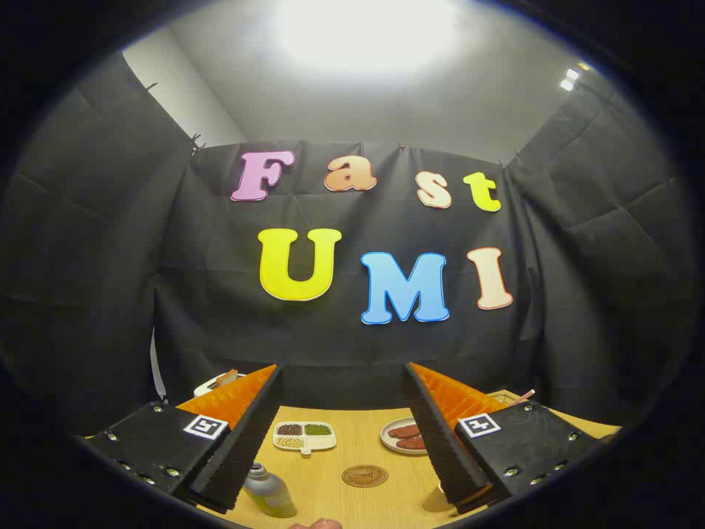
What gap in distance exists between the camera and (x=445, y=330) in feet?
2.700

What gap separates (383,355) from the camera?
778 millimetres

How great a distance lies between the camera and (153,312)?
27.86 inches

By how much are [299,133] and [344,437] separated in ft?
8.332

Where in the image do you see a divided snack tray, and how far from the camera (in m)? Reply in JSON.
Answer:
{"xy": [305, 436], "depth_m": 0.454}

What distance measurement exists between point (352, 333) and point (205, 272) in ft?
2.008

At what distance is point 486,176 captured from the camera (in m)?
1.116

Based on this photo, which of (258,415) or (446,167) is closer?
(258,415)

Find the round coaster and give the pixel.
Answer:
(364,476)

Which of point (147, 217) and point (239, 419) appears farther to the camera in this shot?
point (147, 217)

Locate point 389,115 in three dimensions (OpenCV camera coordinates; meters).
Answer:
(0.334, -1.492, 1.703)

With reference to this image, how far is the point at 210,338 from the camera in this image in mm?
734

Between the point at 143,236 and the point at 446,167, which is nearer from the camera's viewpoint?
the point at 143,236

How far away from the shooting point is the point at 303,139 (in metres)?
1.094

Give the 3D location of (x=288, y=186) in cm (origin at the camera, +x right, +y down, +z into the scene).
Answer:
(-27.7, -39.5, 97.8)

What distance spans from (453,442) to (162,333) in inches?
41.18

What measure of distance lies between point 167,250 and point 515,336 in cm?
154.2

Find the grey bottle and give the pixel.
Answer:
(269, 491)

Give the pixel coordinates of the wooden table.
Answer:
(337,499)

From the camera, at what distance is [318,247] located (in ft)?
2.909

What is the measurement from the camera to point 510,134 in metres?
1.561
